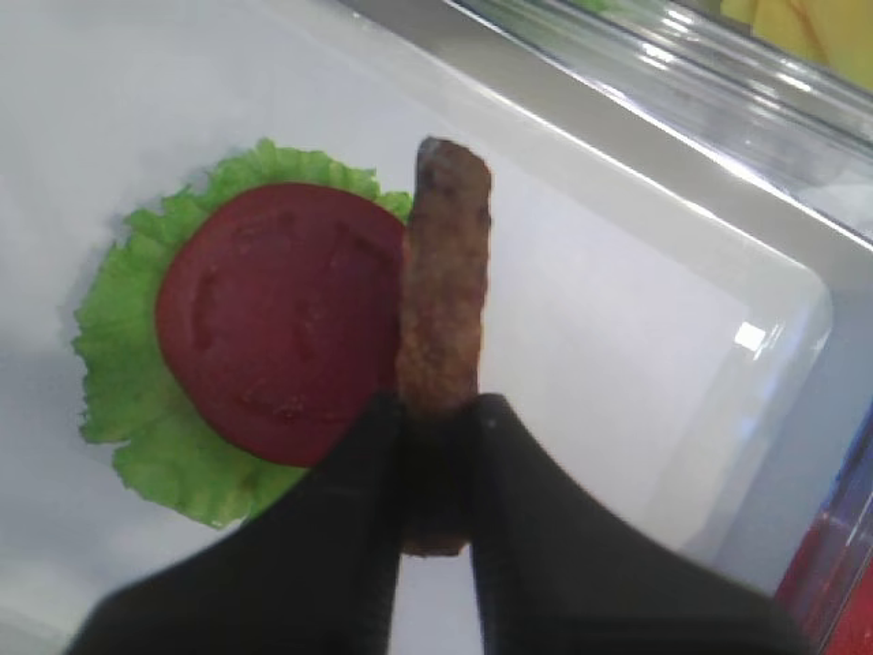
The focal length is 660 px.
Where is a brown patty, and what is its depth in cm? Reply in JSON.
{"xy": [442, 321], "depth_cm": 11.7}
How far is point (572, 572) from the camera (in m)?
0.063
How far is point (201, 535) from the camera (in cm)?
22.5
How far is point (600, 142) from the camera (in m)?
0.239
